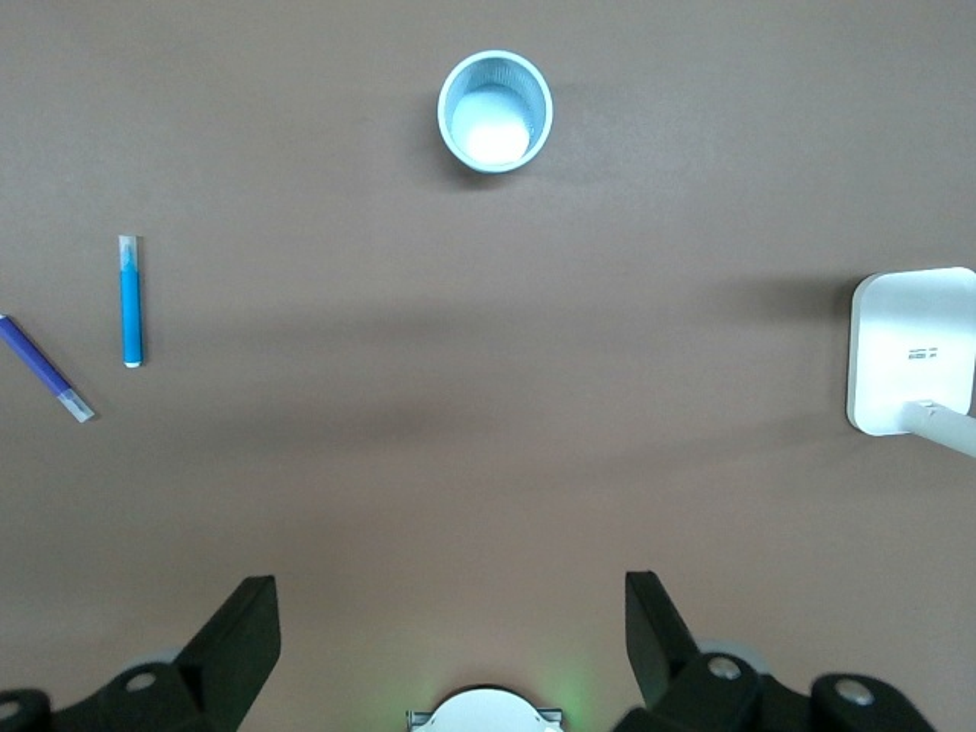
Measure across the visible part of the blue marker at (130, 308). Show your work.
Physical size ≈ 12.9 cm
Opposite edges: (129, 235), (132, 366)
Size in the image = √((132 − 129)² + (366 − 235)²) = 131 px
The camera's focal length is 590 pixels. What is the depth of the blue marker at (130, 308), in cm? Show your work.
Distance from the camera = focal length × physical size / size in the image = 590 × 12.9 / 131 = 58.1 cm
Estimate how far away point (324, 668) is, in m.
0.693
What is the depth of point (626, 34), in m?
0.531
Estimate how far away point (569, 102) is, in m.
0.546
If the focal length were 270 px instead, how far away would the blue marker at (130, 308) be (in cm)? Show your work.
Distance from the camera = focal length × physical size / size in the image = 270 × 12.9 / 131 = 26.6 cm
